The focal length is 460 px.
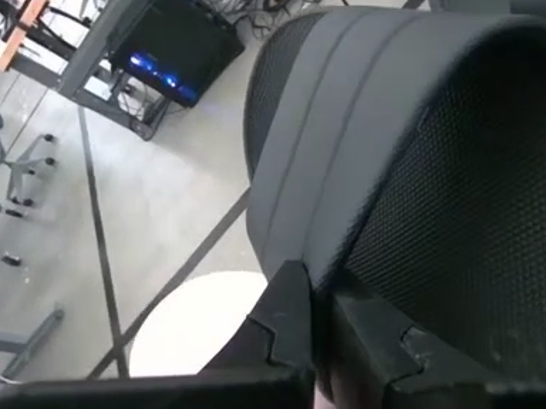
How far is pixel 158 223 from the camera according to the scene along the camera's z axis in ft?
7.289

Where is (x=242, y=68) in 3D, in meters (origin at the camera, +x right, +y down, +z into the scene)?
(-0.145, -0.645, 2.194)

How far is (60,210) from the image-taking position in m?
3.125

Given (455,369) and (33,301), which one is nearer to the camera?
(455,369)

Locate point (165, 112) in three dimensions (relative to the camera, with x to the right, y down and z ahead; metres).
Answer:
(-0.596, -0.509, 2.572)

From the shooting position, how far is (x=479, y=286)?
0.121 metres

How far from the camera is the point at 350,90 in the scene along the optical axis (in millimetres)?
107

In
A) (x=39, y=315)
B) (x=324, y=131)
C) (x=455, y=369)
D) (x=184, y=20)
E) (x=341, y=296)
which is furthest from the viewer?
(x=39, y=315)

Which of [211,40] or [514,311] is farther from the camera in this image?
[211,40]

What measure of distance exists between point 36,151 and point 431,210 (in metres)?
4.123

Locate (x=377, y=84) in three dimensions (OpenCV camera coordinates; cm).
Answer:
(2.3, -2.6, 10.0)

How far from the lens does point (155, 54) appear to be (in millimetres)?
2174

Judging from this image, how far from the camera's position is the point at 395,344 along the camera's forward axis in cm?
6.7

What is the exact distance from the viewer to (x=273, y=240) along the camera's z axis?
0.122 meters

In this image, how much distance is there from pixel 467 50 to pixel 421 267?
0.064 meters

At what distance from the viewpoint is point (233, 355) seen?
6.4 centimetres

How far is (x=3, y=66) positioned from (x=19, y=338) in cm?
150.6

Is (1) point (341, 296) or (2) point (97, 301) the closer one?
(1) point (341, 296)

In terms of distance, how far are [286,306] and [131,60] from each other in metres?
2.287

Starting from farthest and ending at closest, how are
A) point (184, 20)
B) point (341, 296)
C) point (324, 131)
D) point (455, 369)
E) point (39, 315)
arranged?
point (39, 315)
point (184, 20)
point (324, 131)
point (341, 296)
point (455, 369)

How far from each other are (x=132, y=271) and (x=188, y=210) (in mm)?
437

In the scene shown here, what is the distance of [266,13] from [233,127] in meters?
0.592

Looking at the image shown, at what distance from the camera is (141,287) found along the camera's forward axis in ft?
6.951
